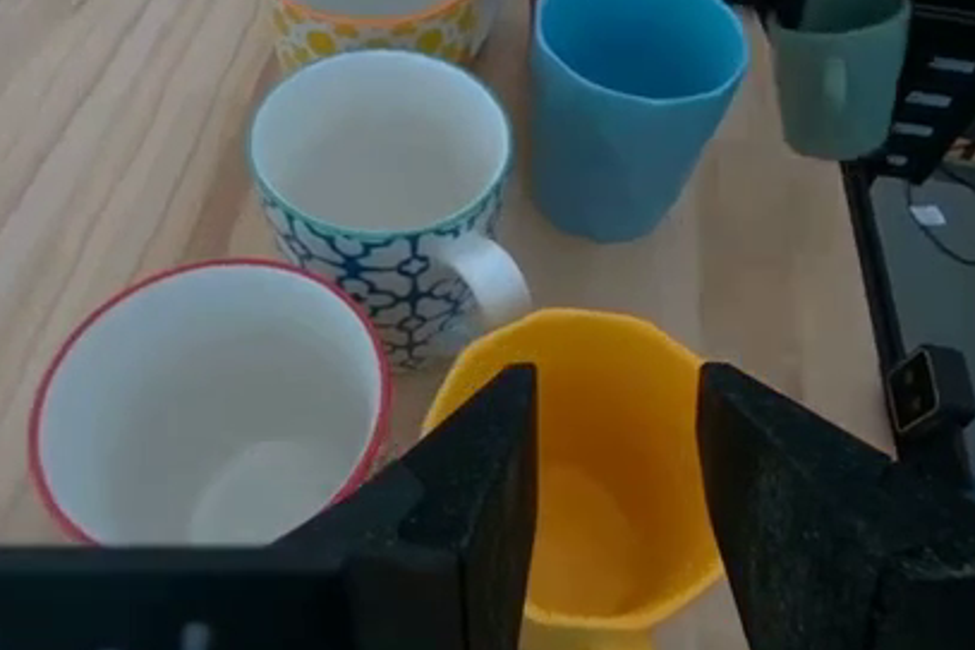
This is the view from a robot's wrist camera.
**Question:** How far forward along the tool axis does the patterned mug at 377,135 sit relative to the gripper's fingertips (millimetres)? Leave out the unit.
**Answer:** 167

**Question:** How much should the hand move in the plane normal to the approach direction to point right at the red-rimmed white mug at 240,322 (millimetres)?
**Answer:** 102 left and 36 down

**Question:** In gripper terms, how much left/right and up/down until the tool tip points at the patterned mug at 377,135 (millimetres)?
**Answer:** 72 left and 9 up

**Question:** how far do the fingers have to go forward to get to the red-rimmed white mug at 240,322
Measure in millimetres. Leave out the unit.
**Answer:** 109

